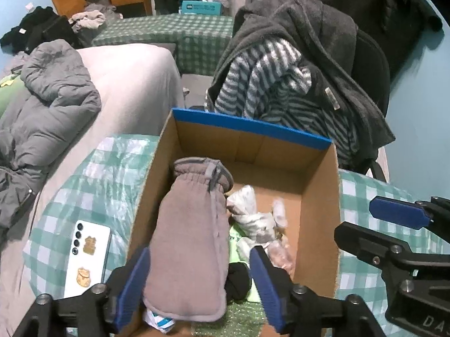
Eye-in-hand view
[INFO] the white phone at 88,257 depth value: 11.5 inches
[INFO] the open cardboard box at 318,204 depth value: 9.8 inches
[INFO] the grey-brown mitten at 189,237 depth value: 9.4 inches
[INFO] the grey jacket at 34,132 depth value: 21.6 inches
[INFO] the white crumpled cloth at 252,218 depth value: 10.5 inches
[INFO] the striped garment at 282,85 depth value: 13.7 inches
